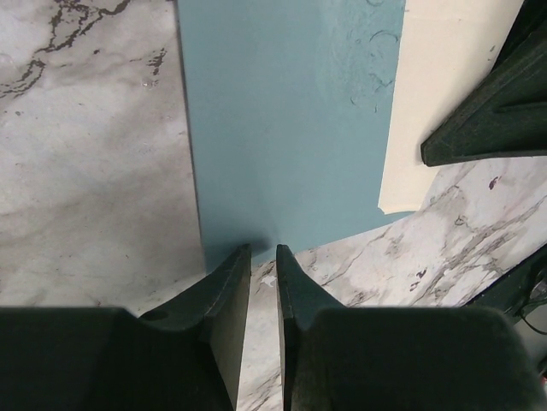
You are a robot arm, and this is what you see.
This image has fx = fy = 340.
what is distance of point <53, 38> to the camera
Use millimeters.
86
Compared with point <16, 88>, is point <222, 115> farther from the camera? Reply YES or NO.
YES.
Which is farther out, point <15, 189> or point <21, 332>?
point <15, 189>
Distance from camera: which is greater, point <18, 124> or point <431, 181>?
point <431, 181>
